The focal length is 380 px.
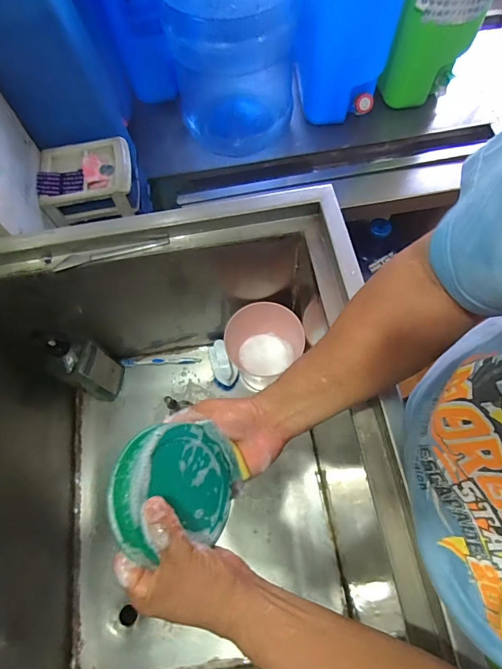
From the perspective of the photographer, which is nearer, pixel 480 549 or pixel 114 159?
pixel 480 549

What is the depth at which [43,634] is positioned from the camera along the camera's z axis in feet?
2.506

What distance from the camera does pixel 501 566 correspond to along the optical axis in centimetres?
26.9

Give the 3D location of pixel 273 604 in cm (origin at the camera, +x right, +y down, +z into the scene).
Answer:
(1.8, 21.6, 30.1)

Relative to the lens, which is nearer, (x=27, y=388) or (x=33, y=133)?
(x=33, y=133)

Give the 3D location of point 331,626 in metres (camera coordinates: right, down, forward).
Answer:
(0.063, 0.228, 0.294)

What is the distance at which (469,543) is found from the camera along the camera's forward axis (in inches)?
11.52

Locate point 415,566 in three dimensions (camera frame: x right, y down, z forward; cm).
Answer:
(16.9, 23.8, 38.6)

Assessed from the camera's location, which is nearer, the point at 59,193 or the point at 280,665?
the point at 280,665

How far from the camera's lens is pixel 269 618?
0.292 m

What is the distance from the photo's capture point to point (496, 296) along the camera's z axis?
26.2 centimetres

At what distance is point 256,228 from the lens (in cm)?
54.9

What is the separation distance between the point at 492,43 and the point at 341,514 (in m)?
1.343

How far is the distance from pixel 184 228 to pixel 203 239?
0.104 feet

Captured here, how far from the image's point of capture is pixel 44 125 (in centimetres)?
67.8

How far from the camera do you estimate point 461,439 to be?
267 millimetres

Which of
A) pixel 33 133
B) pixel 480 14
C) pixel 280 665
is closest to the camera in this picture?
pixel 280 665

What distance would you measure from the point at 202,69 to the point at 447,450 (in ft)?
2.509

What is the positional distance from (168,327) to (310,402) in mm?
607

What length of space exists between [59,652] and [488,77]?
6.074ft

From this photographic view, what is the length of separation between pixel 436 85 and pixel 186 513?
1051 mm

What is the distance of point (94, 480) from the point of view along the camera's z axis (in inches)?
31.59

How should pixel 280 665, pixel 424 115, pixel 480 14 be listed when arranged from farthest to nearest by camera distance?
1. pixel 424 115
2. pixel 480 14
3. pixel 280 665
